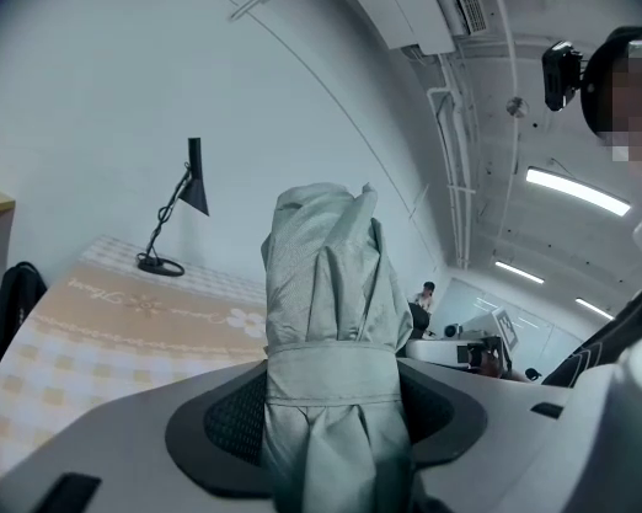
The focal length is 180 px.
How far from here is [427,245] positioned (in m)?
3.04

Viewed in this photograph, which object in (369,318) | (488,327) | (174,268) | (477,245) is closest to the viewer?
(369,318)

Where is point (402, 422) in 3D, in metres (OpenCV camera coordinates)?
(0.039, 0.081, 0.066)

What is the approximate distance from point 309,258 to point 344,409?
7.9cm

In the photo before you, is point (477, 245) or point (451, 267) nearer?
point (477, 245)

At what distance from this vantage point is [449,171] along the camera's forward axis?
6.180ft

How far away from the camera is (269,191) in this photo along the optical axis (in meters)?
1.10

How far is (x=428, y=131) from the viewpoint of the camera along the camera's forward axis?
6.539 feet

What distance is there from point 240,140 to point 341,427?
3.903 ft

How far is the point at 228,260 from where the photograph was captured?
1.06 meters

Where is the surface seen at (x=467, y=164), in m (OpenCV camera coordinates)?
(1.610, -1.051, 1.611)

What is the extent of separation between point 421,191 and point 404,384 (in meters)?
2.77

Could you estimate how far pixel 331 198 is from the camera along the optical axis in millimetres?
117

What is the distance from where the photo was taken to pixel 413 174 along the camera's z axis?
2.06m

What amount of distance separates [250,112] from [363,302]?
1212 mm

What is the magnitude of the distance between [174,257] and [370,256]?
111.3 centimetres

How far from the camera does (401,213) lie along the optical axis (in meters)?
2.14

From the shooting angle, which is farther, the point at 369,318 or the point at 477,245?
the point at 477,245

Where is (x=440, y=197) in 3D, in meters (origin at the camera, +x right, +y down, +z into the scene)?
(2.070, -1.054, 2.814)

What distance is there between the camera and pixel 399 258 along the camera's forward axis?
97.15 inches

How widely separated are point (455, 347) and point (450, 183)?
104.86 inches

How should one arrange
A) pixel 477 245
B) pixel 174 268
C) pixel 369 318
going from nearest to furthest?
pixel 369 318 → pixel 174 268 → pixel 477 245
